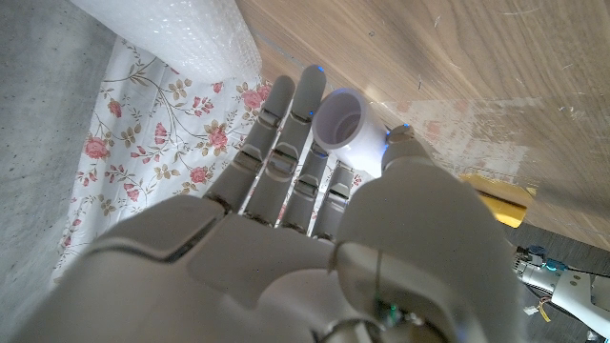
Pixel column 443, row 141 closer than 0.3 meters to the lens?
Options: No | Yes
No
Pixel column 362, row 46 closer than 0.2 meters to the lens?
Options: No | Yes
No
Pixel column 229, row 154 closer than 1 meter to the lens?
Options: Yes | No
Yes
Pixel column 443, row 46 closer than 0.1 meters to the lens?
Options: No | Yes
No
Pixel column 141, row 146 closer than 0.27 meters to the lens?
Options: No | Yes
No
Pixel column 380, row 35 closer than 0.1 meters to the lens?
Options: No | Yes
No
